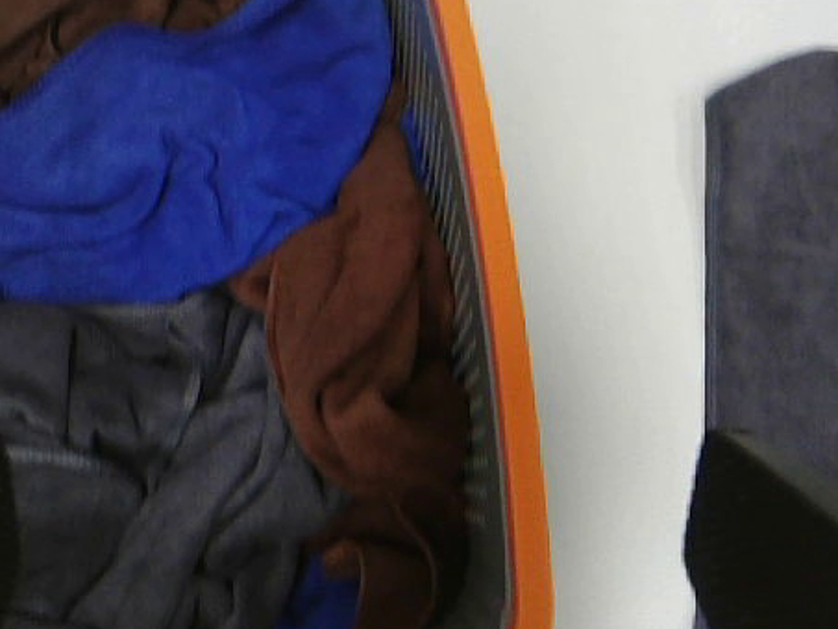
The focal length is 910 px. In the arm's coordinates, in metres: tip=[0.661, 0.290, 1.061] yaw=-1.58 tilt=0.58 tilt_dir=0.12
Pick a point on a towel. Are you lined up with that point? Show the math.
Towel: at (825, 345)
Where the gripper would land: (388, 472)
Gap right in the picture ~ 0.209 m
Gap up in the picture ~ 0.062 m
Picture right, in the arm's axes = (cos(yaw), sin(yaw)) = (cos(-1.58), sin(-1.58)) = (-0.009, -1.000)
Picture up, in the arm's axes = (-sin(yaw), cos(yaw)) = (1.000, -0.009)
Move = gap right * picture right + gap up * picture up = 0.209 * (-0.009, -1.000) + 0.062 * (1.000, -0.009) = (0.060, -0.210) m
Goal = tip + move = (0.661, 0.290) + (0.060, -0.210) = (0.721, 0.080) m
Distance to move = sqrt(0.060**2 + (-0.210)**2) = 0.218 m
Lined up (within 0.02 m)? 0.218 >= 0.02, so no
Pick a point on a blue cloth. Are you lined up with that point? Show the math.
Blue cloth: at (163, 156)
Where the gripper would land: (388, 472)
Gap right in the picture ~ -0.104 m
Gap up in the picture ~ 0.139 m
Picture right, in the arm's axes = (cos(yaw), sin(yaw)) = (cos(-1.58), sin(-1.58)) = (-0.009, -1.000)
Picture up, in the arm's axes = (-sin(yaw), cos(yaw)) = (1.000, -0.009)
Move = gap right * picture right + gap up * picture up = -0.104 * (-0.009, -1.000) + 0.139 * (1.000, -0.009) = (0.140, 0.103) m
Goal = tip + move = (0.661, 0.290) + (0.140, 0.103) = (0.801, 0.393) m
Distance to move = sqrt(0.140**2 + 0.103**2) = 0.174 m
Lined up (within 0.02 m)? 0.174 >= 0.02, so no
